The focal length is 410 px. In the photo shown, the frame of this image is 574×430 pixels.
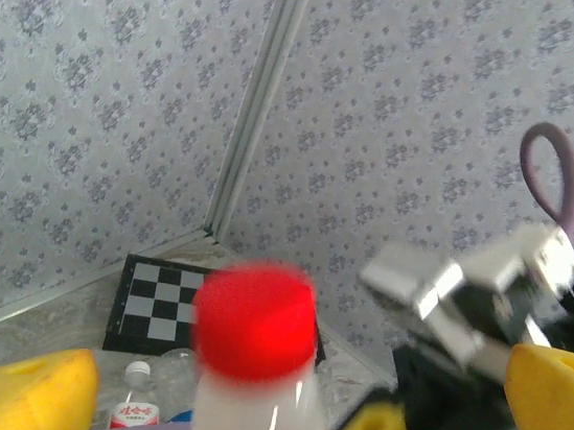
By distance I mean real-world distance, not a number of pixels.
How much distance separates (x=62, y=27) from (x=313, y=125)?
1.482ft

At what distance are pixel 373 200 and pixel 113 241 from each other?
49.0cm

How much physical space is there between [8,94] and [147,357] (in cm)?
40.5

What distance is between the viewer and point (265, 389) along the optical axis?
0.104 metres

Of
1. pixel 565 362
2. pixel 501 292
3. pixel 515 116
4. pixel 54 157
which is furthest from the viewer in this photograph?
pixel 515 116

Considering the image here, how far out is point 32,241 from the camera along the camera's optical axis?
2.017 ft

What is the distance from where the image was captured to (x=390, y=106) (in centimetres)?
71.0

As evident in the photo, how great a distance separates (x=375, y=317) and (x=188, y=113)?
53.8cm

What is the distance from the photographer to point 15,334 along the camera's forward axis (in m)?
0.587

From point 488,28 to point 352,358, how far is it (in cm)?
60.9

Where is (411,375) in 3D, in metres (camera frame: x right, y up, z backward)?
(0.057, -0.074, -0.187)

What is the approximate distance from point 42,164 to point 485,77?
654 millimetres

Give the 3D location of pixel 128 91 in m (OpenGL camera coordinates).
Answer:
(-0.232, 0.180, -0.600)

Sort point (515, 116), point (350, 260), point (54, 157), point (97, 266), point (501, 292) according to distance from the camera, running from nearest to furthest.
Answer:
point (501, 292) < point (54, 157) < point (515, 116) < point (97, 266) < point (350, 260)

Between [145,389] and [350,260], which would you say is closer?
[145,389]

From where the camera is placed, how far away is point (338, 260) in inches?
33.40

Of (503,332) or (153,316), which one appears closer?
(503,332)

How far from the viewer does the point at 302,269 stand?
0.905 meters

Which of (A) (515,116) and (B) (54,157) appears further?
(A) (515,116)

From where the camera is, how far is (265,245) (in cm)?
94.6

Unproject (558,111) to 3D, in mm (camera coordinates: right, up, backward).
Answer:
(392, 150, -580)

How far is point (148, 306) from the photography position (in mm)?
661

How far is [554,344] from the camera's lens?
0.186 metres
